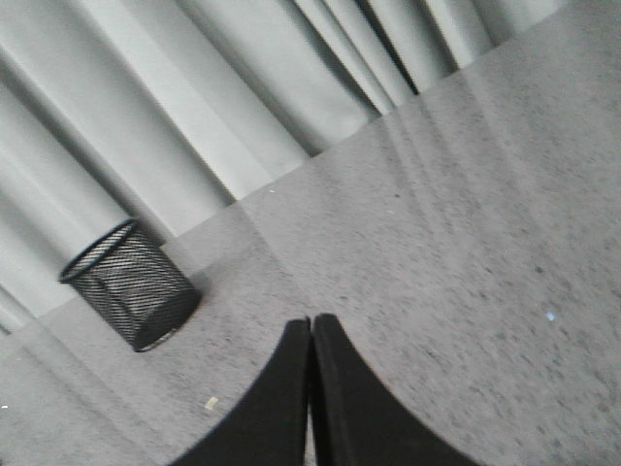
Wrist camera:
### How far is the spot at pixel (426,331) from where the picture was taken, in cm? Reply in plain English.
Close to 24.9 cm.

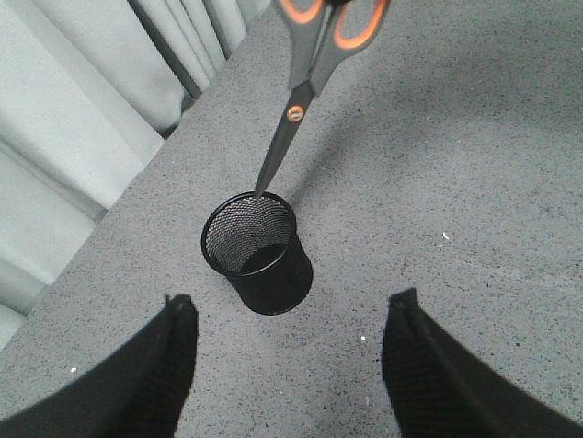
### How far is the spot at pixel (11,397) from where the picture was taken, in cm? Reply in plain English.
Close to 47.0 cm.

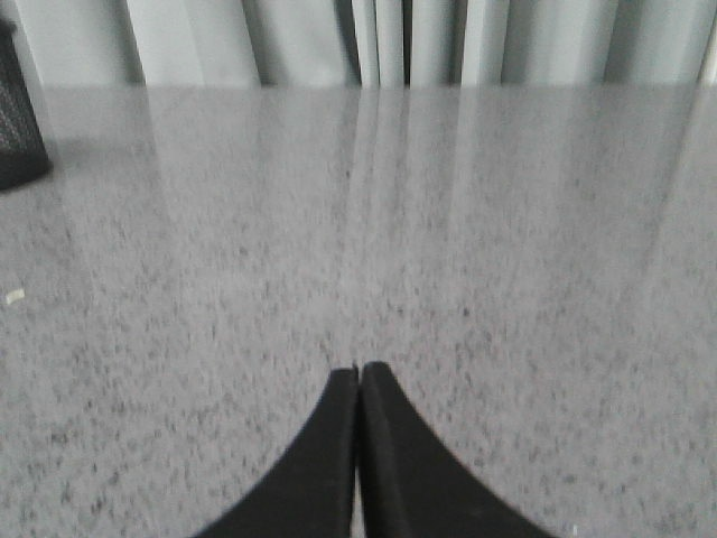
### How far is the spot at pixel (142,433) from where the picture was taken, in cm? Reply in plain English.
Close to 19.3 cm.

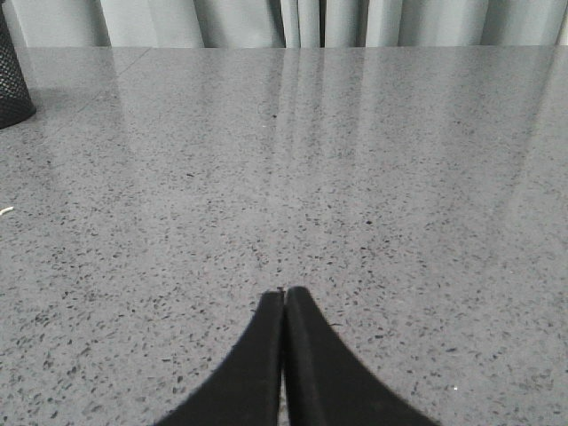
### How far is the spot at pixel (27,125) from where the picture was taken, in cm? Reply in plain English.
Close to 37.1 cm.

